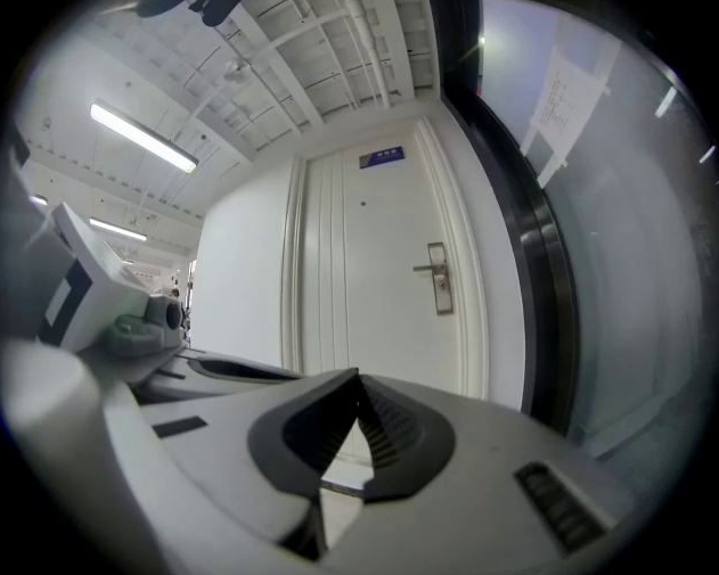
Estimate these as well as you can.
Query: is the blue sign at (382, 158) more distant from the lens than pixel (482, 312)
Result: Yep
Query: Depth ordering question: pixel (309, 251) in front of pixel (260, 192) relative to the camera?
Result: Yep
Query: Find the depth of pixel (280, 298). Use metres. Use a full sentence.
Result: Seen from the camera, pixel (280, 298) lies at a depth of 0.914 m.
Query: For this image, determine the depth of pixel (238, 190). Use metres. Use a full sentence.
Result: The camera is separated from pixel (238, 190) by 1.328 m.
Query: What's the camera-distance offset of pixel (256, 249) beyond pixel (287, 412) in metres? Use a full sentence.
Result: Relative to the camera, pixel (256, 249) is deeper than pixel (287, 412) by 1.017 m.
Query: Q: distance between the blue sign at (382, 158) and pixel (280, 298) in metres? Use a full sentence.
Result: A string stretched from the blue sign at (382, 158) to pixel (280, 298) would measure 1.061 m.
